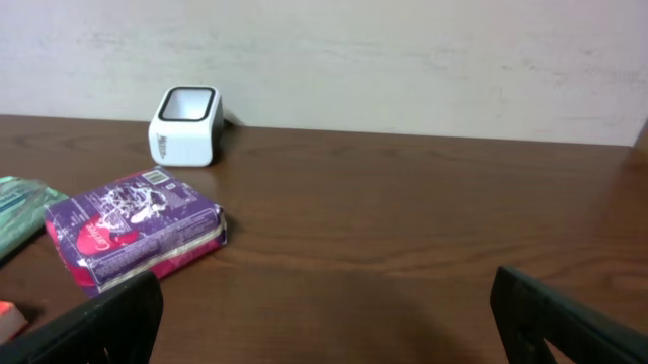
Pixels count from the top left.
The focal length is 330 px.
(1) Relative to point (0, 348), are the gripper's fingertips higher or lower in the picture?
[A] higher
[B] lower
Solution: A
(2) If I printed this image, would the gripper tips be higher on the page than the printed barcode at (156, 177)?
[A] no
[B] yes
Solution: A
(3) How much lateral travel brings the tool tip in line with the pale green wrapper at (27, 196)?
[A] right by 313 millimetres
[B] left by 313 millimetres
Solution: B
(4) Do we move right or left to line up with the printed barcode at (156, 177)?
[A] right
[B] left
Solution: B
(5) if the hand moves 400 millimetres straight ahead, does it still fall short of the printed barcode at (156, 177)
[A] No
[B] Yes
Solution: A
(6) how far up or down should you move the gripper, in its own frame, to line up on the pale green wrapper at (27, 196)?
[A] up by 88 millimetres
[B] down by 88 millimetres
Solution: B
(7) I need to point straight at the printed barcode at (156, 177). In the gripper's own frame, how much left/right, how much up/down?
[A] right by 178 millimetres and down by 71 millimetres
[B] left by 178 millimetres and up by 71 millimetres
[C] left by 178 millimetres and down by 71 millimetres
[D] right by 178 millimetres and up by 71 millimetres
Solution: C
